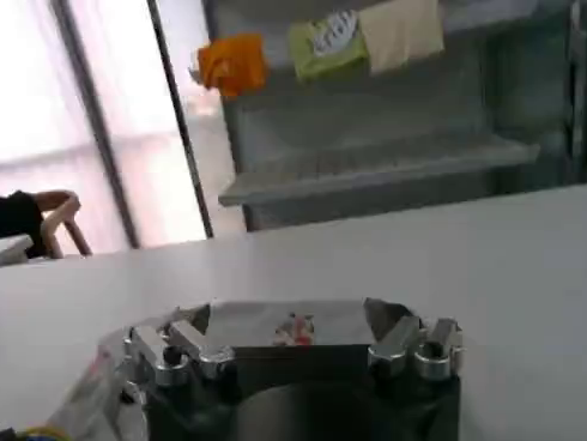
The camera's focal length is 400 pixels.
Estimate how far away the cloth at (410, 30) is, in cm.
97.7
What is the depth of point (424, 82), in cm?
137.3
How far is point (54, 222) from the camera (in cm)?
151.0
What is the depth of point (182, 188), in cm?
188.3
